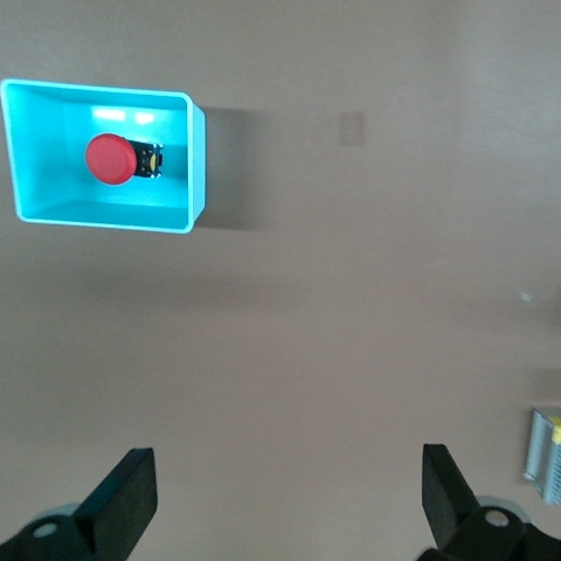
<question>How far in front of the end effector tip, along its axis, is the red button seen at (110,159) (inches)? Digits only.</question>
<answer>7.7</answer>
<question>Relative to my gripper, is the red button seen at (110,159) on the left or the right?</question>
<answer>left</answer>
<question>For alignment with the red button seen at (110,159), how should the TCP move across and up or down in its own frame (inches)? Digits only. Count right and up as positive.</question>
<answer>-6.0, 5.6</answer>
